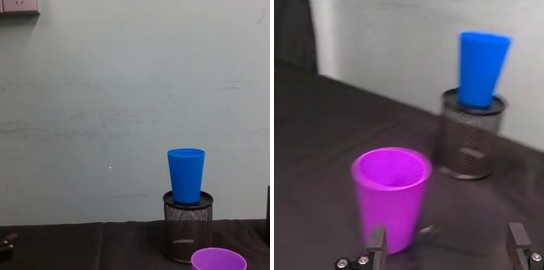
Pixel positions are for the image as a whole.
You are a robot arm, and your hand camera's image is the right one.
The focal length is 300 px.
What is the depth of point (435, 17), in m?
0.833
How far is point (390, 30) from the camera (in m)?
0.929
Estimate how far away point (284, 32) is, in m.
0.941
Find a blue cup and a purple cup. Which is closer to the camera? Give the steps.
Blue cup: at (483, 70), depth ≈ 34.7 cm
Purple cup: at (391, 196), depth ≈ 22.9 cm
Comparison: 22.9 < 34.7
Closer: purple cup
